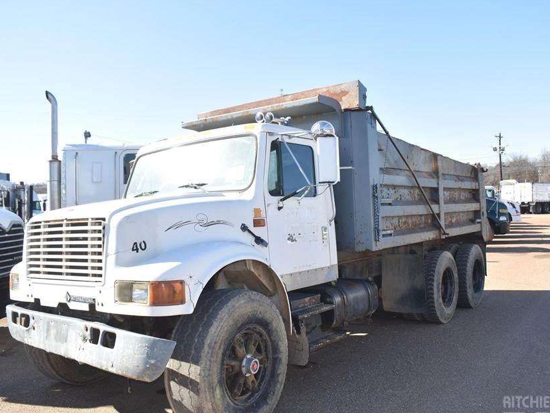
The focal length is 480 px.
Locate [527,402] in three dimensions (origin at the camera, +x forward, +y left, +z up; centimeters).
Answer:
(408, -219, -169)

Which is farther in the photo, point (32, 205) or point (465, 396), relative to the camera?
point (32, 205)

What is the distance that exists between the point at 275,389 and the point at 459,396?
5.62 ft

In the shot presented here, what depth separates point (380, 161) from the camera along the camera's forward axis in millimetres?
5806

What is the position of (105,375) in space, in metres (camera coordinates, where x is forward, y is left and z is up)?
(4.90, 1.71, -1.71)

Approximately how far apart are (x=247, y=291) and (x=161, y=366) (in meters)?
0.86

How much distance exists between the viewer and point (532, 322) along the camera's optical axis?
6771 mm

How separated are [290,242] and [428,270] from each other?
337 centimetres

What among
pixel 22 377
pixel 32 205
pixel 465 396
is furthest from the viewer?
pixel 32 205

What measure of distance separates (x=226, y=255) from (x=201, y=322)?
51 centimetres

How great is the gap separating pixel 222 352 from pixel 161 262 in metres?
0.77

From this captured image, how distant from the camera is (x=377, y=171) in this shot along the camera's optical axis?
18.6 ft

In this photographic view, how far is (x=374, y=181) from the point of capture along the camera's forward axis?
18.3 feet

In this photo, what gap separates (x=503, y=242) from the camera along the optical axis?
67.7 feet

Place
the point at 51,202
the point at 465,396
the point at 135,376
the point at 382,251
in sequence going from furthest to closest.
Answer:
1. the point at 51,202
2. the point at 382,251
3. the point at 465,396
4. the point at 135,376

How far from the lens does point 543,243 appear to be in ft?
62.3

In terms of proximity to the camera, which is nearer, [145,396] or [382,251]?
[145,396]

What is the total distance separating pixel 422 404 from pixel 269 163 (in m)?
2.47

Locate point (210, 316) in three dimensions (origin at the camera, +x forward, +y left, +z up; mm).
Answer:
(3370, 452, -767)

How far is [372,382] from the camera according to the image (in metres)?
4.66

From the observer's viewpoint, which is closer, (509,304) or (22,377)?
(22,377)

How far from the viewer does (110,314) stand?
358 cm

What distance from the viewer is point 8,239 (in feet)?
20.0
